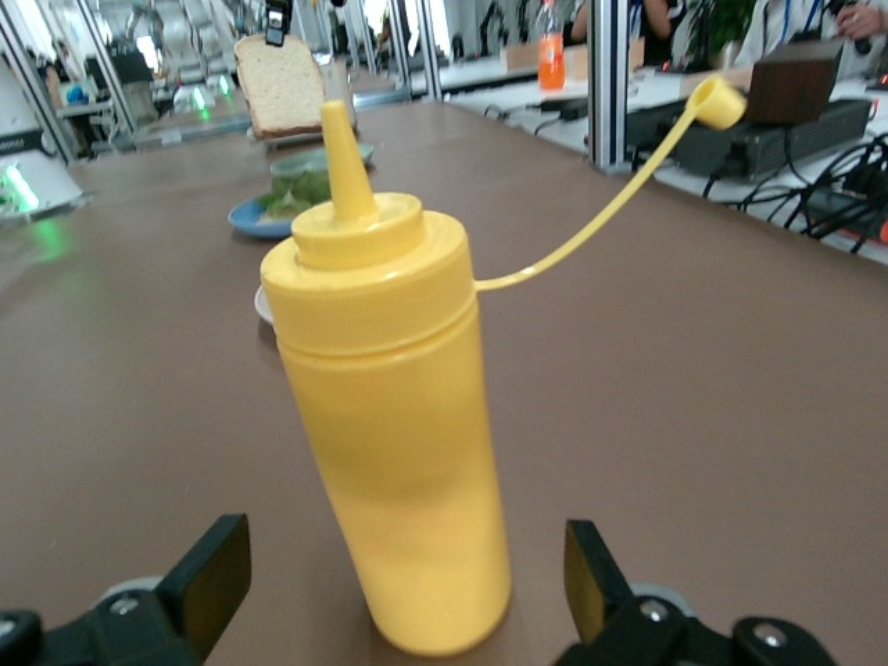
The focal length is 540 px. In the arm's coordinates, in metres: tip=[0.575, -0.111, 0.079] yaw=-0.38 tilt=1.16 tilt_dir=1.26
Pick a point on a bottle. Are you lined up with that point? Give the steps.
Bottle: at (371, 292)
Going straight down, the gripper lands at: (412, 530)
Error right in the image ≈ 0.005 m, after correcting for the viewing angle (in raw pixels, the point is left of the landing spot)
Error up in the image ≈ 0.007 m
Image right, in the arm's axes = (cos(yaw), sin(yaw)) = (cos(-0.38), sin(-0.38)) = (0.929, -0.371)
Image up, in the arm's axes = (-sin(yaw), cos(yaw)) = (0.371, 0.929)
Move = error right × image right + error up × image up = 0.005 × (0.929, -0.371) + 0.007 × (0.371, 0.929) = (0.007, 0.005) m
New position = tip + move = (0.575, -0.111) + (0.007, 0.005) = (0.582, -0.106) m
Length of the move = √(0.007² + 0.005²) = 0.009 m
Lined up (within 0.02 m)? 0.009 < 0.02, so yes
